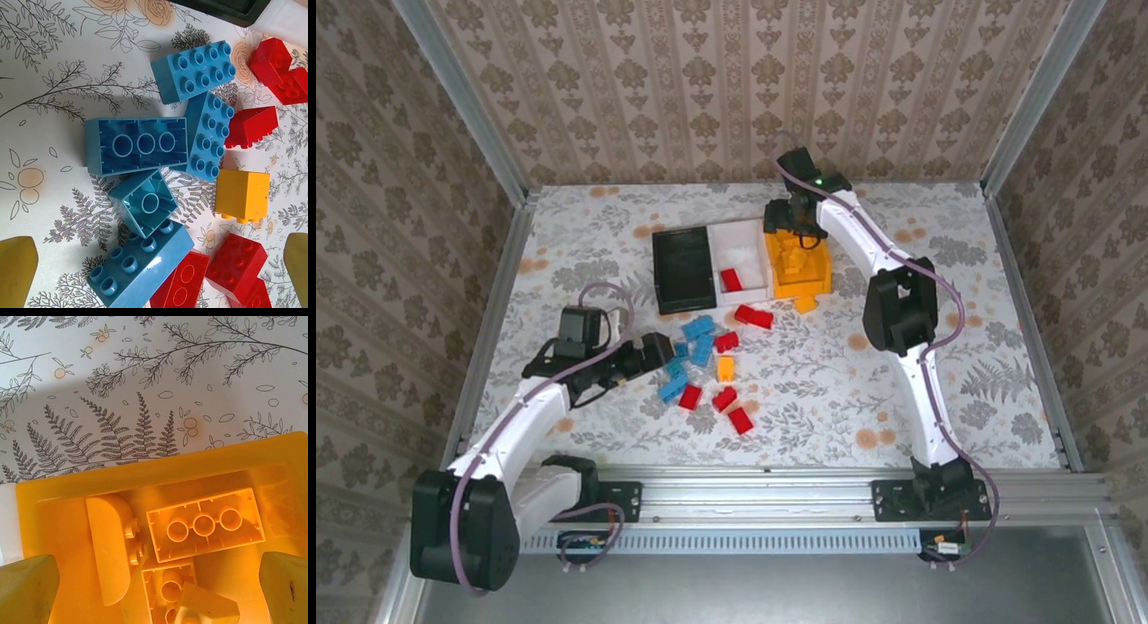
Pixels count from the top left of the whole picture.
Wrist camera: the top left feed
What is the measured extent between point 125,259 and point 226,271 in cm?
10.3

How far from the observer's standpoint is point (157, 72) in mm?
175

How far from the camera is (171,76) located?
0.167 metres

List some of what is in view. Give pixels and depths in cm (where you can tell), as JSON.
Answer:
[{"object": "orange-yellow brick", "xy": [242, 196], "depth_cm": 20.0}, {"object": "long blue brick", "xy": [137, 144], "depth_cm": 14.8}, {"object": "black bin", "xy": [217, 8]}, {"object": "red wedge", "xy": [255, 125], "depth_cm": 20.1}, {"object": "loose legos", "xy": [140, 167], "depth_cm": 15.2}, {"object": "small blue brick", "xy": [147, 202], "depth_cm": 15.9}]

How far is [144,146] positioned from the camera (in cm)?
15.6

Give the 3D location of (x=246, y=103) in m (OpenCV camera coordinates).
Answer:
(0.091, -0.050, 0.244)

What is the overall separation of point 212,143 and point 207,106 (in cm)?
2.8

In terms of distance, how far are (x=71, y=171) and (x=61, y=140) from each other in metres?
0.019

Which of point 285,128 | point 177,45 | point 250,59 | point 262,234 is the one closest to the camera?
point 177,45

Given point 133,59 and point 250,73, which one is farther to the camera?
point 250,73

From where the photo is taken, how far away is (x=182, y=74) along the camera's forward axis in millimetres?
170

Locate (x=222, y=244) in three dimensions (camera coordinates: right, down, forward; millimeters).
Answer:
(64, 84, 230)

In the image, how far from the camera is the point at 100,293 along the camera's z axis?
0.461ft

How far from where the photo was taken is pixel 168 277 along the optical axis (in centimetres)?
16.6

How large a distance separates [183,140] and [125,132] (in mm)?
42

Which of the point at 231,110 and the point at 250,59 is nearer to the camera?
the point at 231,110

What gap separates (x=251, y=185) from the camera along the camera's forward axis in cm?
20.0

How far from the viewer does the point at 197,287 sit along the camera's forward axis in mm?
180
